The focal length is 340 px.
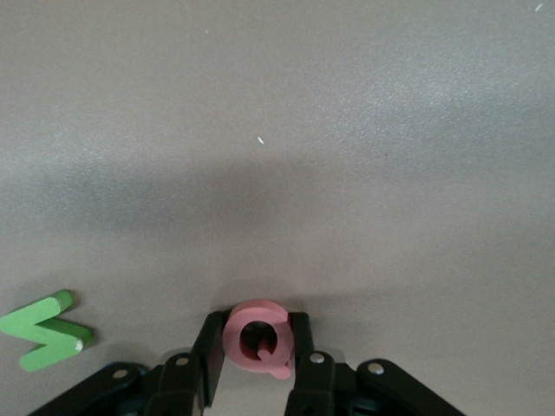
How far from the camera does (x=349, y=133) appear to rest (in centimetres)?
14.1

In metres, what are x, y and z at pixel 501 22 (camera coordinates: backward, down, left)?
(-0.133, -0.075, -0.089)

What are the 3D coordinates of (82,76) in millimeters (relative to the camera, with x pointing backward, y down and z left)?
(-140, -56, 83)

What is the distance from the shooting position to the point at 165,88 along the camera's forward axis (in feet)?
0.461

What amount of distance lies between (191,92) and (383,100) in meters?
0.080

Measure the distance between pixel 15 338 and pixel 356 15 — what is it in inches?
8.41

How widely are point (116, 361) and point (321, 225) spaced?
0.118 m

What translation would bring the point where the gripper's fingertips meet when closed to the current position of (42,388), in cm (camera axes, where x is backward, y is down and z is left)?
(0.0, 2.9, 10.6)

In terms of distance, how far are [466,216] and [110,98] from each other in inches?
6.34

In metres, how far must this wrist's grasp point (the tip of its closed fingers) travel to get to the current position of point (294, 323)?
0.028

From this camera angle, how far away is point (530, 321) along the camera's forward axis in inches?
5.97

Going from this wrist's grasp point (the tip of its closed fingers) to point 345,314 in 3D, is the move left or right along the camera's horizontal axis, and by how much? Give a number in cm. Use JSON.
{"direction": "right", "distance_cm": 4.1}

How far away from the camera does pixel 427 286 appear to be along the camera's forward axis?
0.150 m

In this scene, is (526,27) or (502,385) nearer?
(526,27)

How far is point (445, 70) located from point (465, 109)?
0.059 feet

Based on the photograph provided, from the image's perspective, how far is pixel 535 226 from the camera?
0.476 feet

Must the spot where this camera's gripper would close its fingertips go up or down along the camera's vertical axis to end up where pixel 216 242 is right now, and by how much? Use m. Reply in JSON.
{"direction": "up", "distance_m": 0.045}

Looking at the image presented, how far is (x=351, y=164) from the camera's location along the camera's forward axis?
0.143 metres

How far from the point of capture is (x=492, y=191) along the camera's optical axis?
0.143 metres

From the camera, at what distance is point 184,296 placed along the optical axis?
15.5 cm

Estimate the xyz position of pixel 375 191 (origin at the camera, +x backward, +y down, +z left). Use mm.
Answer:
(-145, -8, -41)

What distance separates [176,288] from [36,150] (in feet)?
0.283

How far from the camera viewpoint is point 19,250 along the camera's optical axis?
0.153 m

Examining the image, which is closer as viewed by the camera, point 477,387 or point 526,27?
point 526,27
